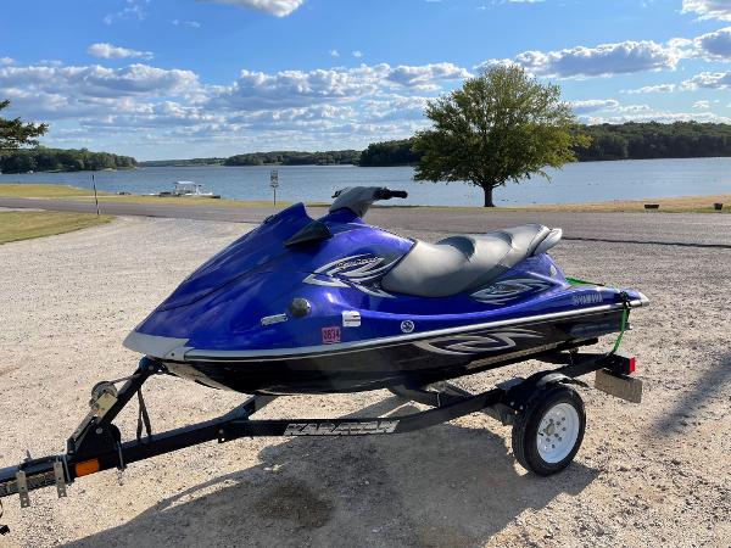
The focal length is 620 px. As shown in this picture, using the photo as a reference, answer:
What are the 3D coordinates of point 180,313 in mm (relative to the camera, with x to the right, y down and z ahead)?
(-996, 214, 3350)

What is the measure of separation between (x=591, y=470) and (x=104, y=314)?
657cm

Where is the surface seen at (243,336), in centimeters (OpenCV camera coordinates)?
(-62, 32, 312)

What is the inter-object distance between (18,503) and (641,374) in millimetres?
4983

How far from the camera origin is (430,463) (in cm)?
421

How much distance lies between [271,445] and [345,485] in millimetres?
827

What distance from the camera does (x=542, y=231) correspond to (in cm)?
442

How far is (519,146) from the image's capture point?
4028 centimetres

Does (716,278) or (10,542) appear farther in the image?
(716,278)

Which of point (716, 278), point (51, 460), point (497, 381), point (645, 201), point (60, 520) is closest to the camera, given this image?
point (51, 460)

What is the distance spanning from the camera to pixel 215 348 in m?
3.09

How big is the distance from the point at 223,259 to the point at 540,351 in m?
2.23

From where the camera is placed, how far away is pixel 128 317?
26.6ft

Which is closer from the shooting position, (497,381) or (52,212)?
(497,381)

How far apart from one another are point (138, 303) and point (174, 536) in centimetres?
601

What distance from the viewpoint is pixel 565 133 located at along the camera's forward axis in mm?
40781

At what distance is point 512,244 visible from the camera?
417cm

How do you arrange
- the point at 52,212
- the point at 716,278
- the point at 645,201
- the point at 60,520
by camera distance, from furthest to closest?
the point at 645,201, the point at 52,212, the point at 716,278, the point at 60,520

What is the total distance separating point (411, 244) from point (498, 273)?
0.63 metres

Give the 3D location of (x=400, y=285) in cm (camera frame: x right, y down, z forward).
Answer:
(20, 7, 356)

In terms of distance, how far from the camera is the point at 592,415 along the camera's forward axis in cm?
487

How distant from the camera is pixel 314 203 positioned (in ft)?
123
